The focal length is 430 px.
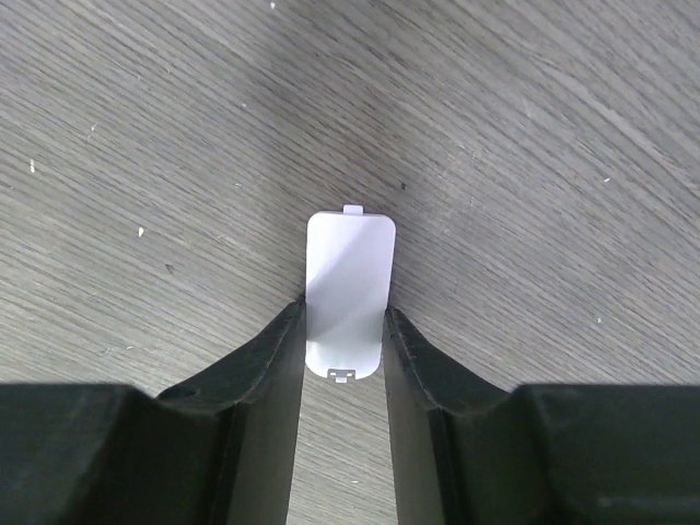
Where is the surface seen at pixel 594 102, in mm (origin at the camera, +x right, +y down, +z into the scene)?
(66, -44, 116)

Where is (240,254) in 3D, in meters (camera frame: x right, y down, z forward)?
(-0.036, -0.003, 0.139)

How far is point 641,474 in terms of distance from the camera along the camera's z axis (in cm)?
3.0

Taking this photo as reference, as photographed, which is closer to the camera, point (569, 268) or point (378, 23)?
point (378, 23)

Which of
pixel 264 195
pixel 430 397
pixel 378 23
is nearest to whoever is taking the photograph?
pixel 430 397

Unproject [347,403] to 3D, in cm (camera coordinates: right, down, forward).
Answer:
(-0.2, 5.6, 17.1)

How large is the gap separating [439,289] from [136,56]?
0.11 m

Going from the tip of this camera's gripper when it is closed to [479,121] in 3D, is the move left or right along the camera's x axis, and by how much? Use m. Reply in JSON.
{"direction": "right", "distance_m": 0.038}

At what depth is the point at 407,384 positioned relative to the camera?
0.264 feet

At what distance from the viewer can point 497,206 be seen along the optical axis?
0.428ft

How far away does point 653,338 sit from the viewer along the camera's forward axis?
6.10 inches

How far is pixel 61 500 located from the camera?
2.9cm

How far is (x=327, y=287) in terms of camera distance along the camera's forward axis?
139 millimetres

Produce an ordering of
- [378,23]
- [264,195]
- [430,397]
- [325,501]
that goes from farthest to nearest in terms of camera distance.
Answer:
[325,501] → [264,195] → [378,23] → [430,397]

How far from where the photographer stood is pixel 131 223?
0.13 m

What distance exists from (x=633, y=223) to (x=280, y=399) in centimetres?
12.0

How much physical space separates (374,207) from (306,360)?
59mm

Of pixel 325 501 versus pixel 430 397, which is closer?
pixel 430 397

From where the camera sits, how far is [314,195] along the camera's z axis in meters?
0.13

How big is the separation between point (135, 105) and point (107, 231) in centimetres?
4.2

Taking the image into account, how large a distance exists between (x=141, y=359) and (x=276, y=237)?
7.5cm

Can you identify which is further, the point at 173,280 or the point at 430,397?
the point at 173,280

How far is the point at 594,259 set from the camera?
0.14 m

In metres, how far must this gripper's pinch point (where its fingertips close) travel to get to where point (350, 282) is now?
0.02

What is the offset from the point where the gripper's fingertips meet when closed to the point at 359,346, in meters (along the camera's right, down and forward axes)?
(0.005, 0.011, 0.000)

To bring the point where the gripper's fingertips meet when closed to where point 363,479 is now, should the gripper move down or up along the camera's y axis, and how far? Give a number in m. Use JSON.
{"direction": "down", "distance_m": 0.081}
